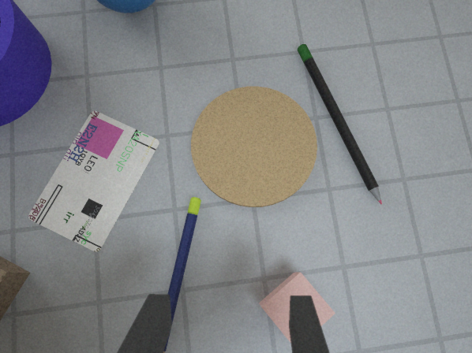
<question>Am I closer to the card @ (94, 180) or to the block @ (281, 302)?</question>
<answer>That's the block.</answer>
<question>Approach-axis distance from fingertips to the pen @ (339, 122), please. (Unit: inches) A rough figure will do.</question>
<answer>5 inches forward.</answer>
<question>What offset, measured in the gripper's frame, separates the fingertips from the spot at (471, 140)? (Unit: inches) A rough figure will do.</question>
<answer>The move is 7 inches to the right, 2 inches up and 5 inches forward.</answer>
<question>Which horizontal and vertical shift centers the end effector on the pen @ (339, 122)? (Unit: inches) A rough figure will do.</question>
<answer>3 inches to the right and 2 inches up, then it's aligned.</answer>
<question>From the wrist camera's point of view, how high or low is the coaster @ (253, 146) relative to the gripper's aim? (Unit: inches) A rough figure will do.</question>
<answer>I'd say 2 inches up.</answer>
<question>Would you say the pencil @ (182, 255) is less than 2.6 inches from the gripper's fingertips?</question>
<answer>no</answer>
